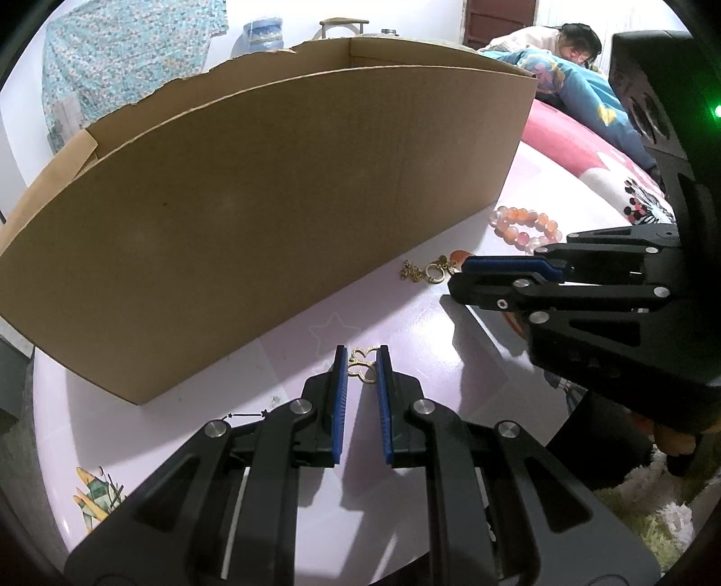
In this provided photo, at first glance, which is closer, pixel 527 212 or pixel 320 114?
pixel 320 114

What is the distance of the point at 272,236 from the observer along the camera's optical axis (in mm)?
95

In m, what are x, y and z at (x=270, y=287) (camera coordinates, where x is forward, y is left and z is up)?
(0.113, 0.039, 0.000)

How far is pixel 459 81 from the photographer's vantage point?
86 millimetres

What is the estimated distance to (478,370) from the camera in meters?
0.126

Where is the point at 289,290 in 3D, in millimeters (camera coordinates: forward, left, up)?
(124, 33, -2)

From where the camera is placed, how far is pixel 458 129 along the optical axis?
0.110 metres

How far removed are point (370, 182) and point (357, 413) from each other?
0.099 metres

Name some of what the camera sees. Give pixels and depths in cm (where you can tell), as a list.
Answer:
- small gold butterfly charm [364,364]: 12.9 cm
- pink counter [189,415]: 10.8 cm
- thin dark chain [248,414]

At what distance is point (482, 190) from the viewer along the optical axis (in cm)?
17.4

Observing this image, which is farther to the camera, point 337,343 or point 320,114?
point 337,343

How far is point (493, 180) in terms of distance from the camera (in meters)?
0.173

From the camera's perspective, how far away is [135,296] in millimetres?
70

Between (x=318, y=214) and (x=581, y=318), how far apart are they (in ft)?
0.328

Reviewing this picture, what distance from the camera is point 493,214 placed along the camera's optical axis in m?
0.193

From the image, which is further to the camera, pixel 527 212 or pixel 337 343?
pixel 527 212

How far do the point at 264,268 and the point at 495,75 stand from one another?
139 millimetres

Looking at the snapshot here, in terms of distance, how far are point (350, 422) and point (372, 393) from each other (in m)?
0.017
